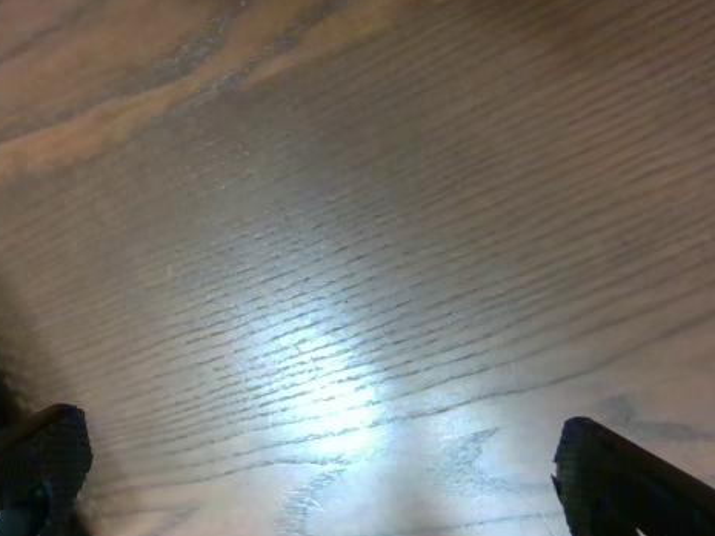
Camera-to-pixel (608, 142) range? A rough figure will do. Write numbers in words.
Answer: Nineteen centimetres
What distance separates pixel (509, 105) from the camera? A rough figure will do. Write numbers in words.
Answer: Nineteen centimetres
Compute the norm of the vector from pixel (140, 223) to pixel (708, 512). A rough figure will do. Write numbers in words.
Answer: Twenty centimetres
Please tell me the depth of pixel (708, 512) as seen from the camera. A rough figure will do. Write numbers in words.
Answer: Six centimetres
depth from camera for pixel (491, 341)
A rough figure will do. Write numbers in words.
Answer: Twenty-two centimetres
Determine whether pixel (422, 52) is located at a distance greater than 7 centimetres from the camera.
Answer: Yes
